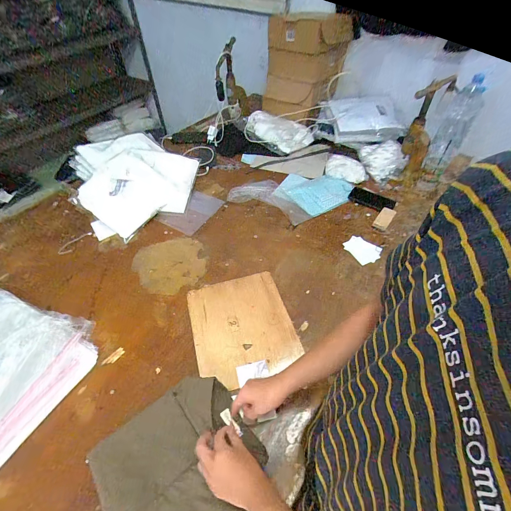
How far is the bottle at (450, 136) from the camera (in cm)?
102.6
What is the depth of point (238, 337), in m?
0.704
